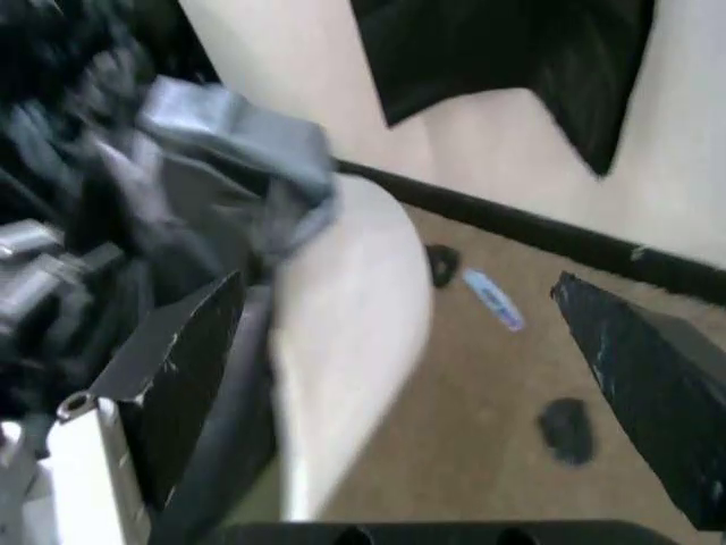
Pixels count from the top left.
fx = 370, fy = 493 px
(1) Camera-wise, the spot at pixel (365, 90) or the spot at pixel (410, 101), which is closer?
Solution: the spot at pixel (410, 101)
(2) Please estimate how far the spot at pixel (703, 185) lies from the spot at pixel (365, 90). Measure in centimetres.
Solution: 42.4 centimeters
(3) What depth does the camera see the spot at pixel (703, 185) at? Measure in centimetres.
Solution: 37.8 centimeters
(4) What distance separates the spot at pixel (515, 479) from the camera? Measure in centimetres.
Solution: 45.9 centimeters
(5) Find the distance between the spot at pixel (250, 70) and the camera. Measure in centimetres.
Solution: 70.0 centimeters
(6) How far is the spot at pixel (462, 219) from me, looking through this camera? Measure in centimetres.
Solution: 63.3 centimeters
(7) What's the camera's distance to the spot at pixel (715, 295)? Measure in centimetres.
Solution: 45.0 centimeters
